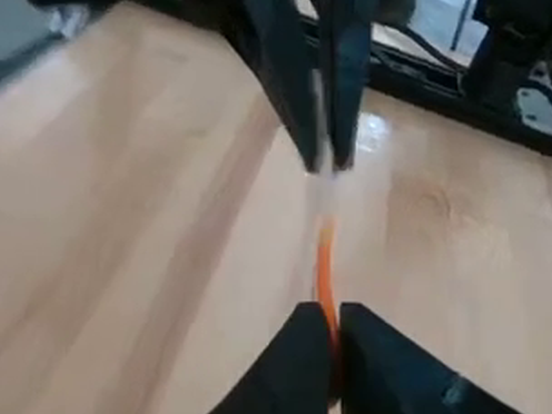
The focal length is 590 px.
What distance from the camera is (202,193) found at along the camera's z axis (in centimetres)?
38.5

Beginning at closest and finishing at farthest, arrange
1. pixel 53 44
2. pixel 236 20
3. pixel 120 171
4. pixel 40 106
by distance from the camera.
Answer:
pixel 236 20 < pixel 120 171 < pixel 40 106 < pixel 53 44

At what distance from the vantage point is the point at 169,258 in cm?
33.1

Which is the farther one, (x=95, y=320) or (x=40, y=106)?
(x=40, y=106)

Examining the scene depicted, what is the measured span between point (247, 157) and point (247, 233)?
0.084m

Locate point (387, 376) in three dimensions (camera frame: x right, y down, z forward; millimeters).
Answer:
(14, 22, 75)

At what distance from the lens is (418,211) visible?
17.07 inches

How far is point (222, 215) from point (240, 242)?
0.085ft

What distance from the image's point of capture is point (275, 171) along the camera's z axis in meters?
0.425

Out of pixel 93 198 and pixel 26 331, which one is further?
pixel 93 198

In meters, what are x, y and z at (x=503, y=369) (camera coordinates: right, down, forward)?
(0.128, 0.092, 0.330)

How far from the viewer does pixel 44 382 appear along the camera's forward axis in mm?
252

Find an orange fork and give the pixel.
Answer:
(324, 266)

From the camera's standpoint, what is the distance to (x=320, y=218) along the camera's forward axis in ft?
1.290

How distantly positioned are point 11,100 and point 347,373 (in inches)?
15.30

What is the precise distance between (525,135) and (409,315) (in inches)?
11.70

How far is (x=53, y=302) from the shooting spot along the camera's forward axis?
0.287m

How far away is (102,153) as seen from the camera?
1.284 ft
